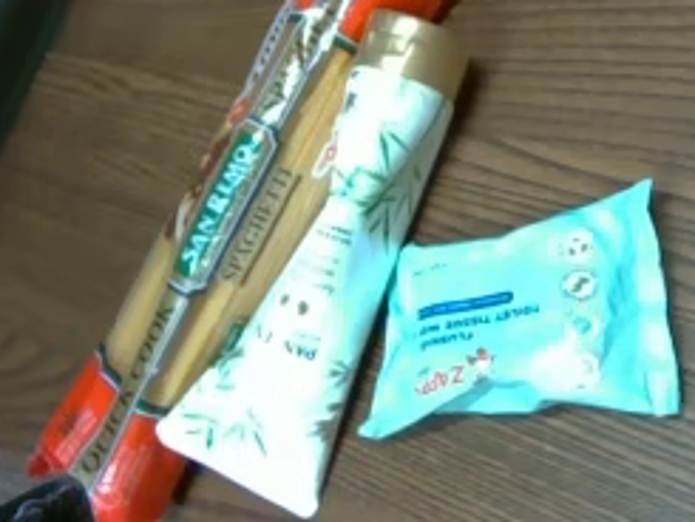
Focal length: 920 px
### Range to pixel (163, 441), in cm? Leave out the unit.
42.3

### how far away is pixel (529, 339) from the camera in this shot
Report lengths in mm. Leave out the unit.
335

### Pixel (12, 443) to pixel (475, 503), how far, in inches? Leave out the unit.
11.0

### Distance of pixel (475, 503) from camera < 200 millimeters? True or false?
false

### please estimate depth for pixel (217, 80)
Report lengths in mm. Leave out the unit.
518

